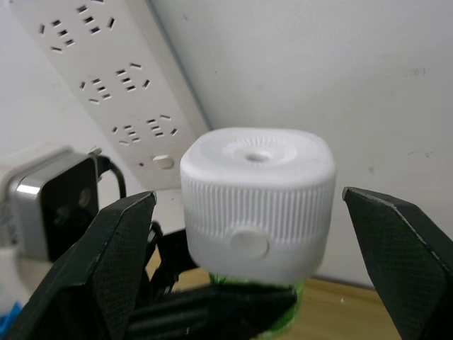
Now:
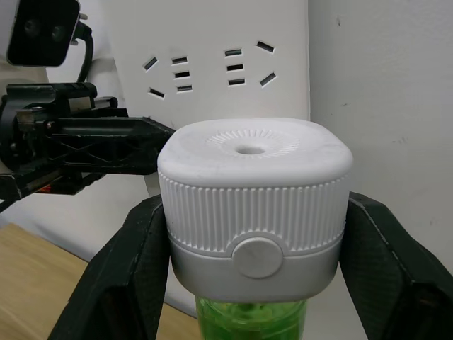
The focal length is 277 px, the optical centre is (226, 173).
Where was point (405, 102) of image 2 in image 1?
[253, 63]
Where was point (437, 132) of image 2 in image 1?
[280, 79]
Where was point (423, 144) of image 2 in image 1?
[276, 89]
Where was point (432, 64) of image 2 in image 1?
[256, 35]
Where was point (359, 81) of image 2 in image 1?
[220, 56]
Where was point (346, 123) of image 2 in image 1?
[225, 87]
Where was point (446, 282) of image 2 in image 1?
on the gripper
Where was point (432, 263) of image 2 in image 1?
on the gripper
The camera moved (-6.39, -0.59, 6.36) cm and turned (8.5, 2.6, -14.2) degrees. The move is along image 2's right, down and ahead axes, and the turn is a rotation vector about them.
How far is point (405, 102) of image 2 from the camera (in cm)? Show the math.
In image 1: (253, 63)
Lens distortion: small
With the camera's turn undone = (253, 63) rotated by (-8.5, -2.6, 14.2) degrees = (260, 116)
Parallax in x = 260 − 405 = -145 px
Pixels from centre = 260 − 226 = 34 px
Depth = (focal length × move right − pixels from centre × move ahead) ÷ parallax = (277 × (-6.39) − 34 × 6.36) ÷ (-145) = (-1770.03 − 216.24) ÷ (-145) = -1986.27 ÷ (-145) = 13.7 cm
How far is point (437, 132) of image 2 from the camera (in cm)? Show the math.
In image 1: (280, 79)
Lens distortion: too large to triangulate
Depth ≈ 13.3 cm
